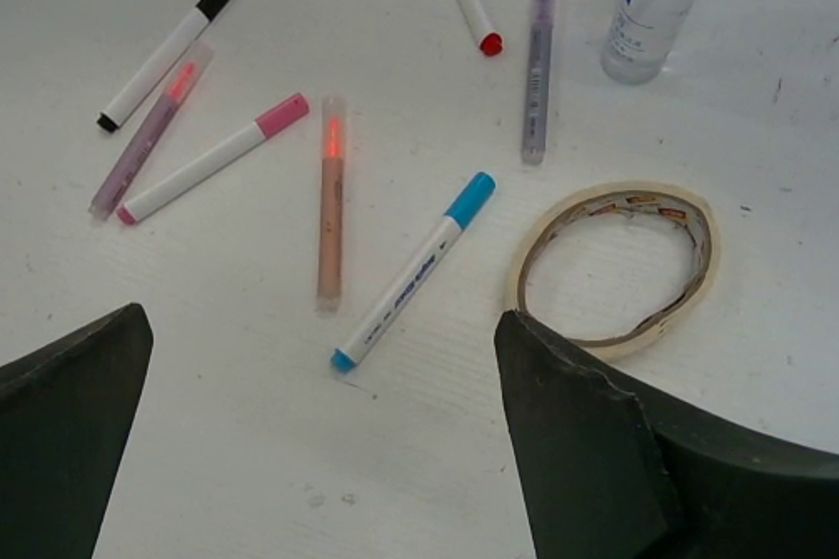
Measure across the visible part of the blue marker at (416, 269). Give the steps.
True span ≈ 12.2 cm
Edges: (338, 369), (490, 177)
Span in the image = √((490 - 338)² + (369 - 177)²) = 245 px
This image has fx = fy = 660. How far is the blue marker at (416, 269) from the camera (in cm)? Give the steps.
Distance = focal length × true span / span in the image = 660 × 12.2 / 245 = 32.9 cm
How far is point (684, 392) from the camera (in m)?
0.29
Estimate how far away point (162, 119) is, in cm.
38.0
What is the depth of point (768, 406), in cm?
28.5
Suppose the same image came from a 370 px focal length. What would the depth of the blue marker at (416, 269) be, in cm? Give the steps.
Distance = focal length × true span / span in the image = 370 × 12.2 / 245 = 18.4 cm
